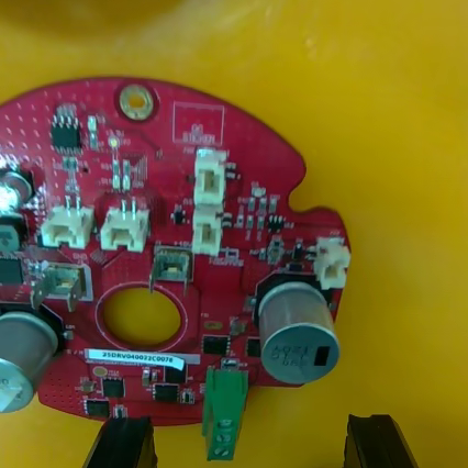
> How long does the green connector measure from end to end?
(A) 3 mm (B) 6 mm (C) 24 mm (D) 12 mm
(C)
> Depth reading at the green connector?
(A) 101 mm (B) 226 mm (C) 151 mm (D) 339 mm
(A)
